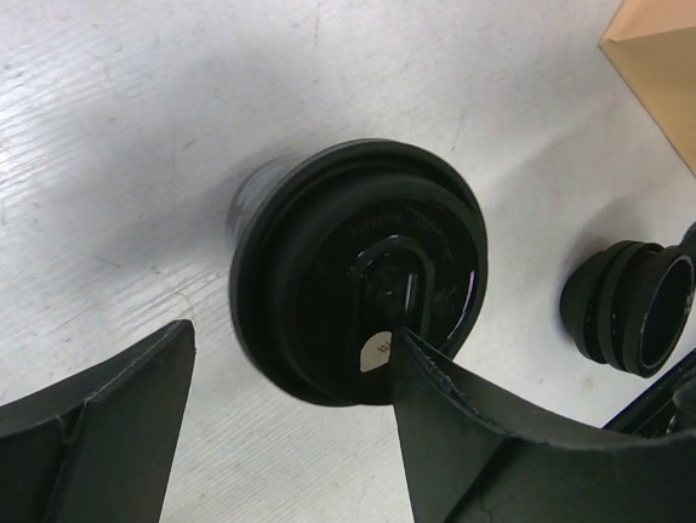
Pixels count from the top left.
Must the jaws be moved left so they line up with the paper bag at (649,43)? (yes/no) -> No.
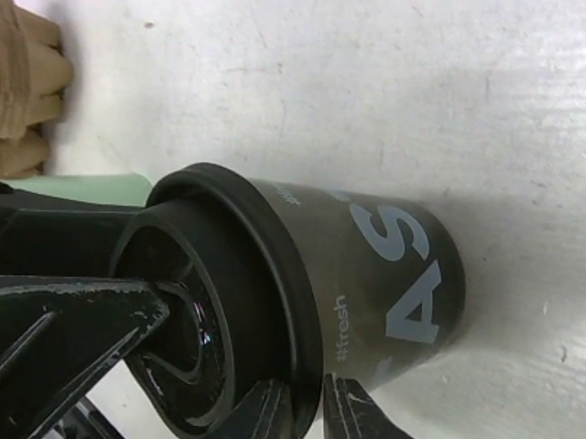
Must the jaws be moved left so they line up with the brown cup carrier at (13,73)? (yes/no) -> Yes.
